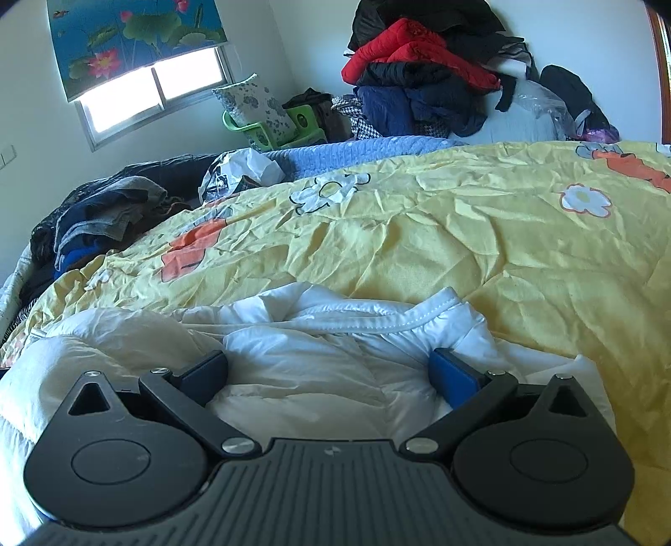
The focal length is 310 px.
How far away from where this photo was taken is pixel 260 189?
465 mm

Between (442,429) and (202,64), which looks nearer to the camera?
(442,429)

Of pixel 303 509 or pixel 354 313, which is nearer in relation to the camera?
pixel 303 509

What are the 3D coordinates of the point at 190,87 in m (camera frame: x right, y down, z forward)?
(-0.992, -1.370, 1.721)

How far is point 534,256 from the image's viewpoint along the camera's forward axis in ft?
0.582

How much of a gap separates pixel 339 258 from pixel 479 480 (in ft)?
0.678

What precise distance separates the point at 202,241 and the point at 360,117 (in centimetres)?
108.5

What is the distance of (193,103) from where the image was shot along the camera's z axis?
1742mm

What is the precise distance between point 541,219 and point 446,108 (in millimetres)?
1043

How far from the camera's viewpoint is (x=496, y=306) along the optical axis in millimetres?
157

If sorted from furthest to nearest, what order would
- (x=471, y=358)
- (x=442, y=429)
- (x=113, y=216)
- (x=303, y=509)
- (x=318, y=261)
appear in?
1. (x=113, y=216)
2. (x=318, y=261)
3. (x=471, y=358)
4. (x=442, y=429)
5. (x=303, y=509)

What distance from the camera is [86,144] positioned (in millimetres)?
1326

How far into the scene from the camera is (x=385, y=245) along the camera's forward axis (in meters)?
0.237

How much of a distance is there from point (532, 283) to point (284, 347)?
0.147m

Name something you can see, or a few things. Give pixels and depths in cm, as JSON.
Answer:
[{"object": "white garment", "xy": [318, 370], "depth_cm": 11.9}]

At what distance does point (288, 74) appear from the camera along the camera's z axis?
218.9cm

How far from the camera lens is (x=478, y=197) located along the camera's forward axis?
10.21 inches

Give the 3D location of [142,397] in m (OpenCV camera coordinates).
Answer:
(-0.055, 0.034, 0.075)
